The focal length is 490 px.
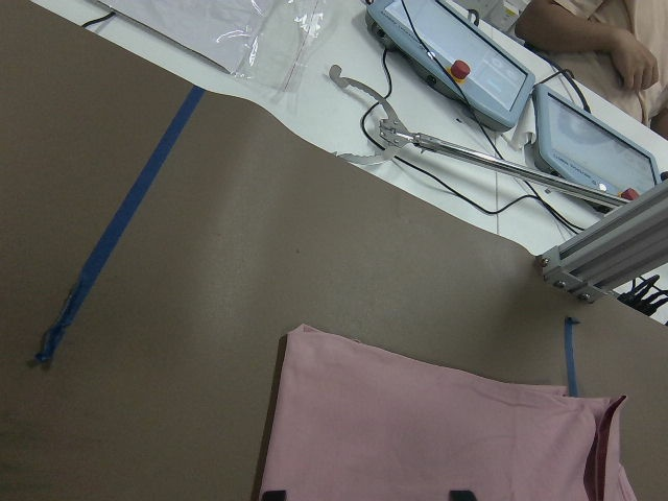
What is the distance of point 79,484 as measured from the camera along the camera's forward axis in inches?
9.53

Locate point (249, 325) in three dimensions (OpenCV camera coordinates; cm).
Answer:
(-5.7, 4.8, 32.5)

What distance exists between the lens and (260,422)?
0.298 m

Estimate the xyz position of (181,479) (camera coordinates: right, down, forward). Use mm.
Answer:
(-83, 123, 263)

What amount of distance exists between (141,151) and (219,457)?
0.715ft

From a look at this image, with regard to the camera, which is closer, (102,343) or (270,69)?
(102,343)

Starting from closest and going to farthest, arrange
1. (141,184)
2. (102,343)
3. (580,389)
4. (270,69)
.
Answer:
(102,343)
(141,184)
(580,389)
(270,69)

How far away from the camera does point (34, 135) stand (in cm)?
32.2

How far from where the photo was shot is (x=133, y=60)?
1.280 feet

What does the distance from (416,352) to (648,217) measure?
22.3 cm

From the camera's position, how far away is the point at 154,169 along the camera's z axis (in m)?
0.350

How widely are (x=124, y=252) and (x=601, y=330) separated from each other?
0.453 m

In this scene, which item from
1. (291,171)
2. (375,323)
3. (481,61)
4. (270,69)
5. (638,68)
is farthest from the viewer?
(638,68)

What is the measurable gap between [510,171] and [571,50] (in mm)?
744

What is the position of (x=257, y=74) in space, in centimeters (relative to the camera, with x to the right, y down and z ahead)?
(-9.6, -22.3, 60.6)

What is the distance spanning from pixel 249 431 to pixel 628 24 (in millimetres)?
1354

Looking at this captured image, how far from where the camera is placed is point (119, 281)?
0.985 ft

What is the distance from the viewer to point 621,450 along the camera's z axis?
424 millimetres

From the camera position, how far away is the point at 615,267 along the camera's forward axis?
450 mm

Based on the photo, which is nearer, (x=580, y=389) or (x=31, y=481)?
(x=31, y=481)

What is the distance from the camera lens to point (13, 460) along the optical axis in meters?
0.235

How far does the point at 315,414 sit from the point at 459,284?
188 millimetres

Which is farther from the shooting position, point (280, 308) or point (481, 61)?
point (481, 61)
